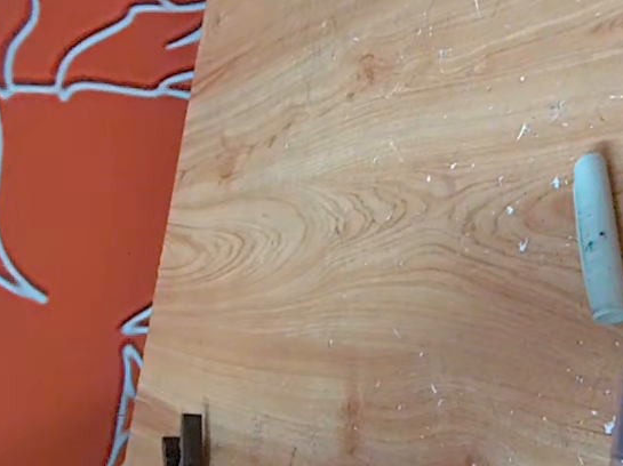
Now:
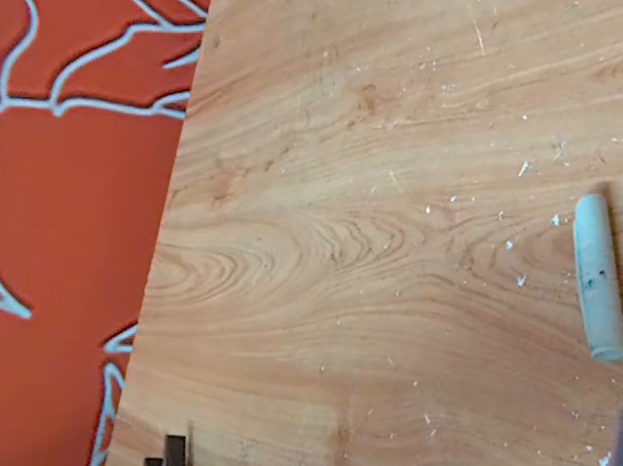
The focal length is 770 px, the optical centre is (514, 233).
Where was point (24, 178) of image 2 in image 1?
[33, 164]
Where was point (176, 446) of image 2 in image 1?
[192, 424]
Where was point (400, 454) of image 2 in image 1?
[408, 424]
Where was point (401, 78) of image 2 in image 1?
[399, 45]
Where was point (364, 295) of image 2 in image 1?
[368, 267]
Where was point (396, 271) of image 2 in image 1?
[399, 241]
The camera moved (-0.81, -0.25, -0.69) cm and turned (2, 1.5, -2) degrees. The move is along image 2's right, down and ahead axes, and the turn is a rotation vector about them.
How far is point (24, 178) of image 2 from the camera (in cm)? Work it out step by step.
Match in image 1: (33, 164)
Lens distortion: small
With the camera's turn undone = (33, 164) rotated by (-2, -1.5, 2) degrees = (8, 173)
Shift in x = 8 - 24 = -16 px
Pixels from centre = 8 - 514 = -506 px
Depth = (focal length · move right - pixels from centre · move ahead) / shift = (770 · (-0.81) - (-506) · (-0.69)) / (-16) = (-623.7 - 349.14) / (-16) = -972.84 / (-16) = 60.8 cm
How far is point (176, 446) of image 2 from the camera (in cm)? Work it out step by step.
Match in image 1: (192, 424)
Lens distortion: small, but non-square pixels can throw off triangulation
Depth by eye ≈ 49.8 cm
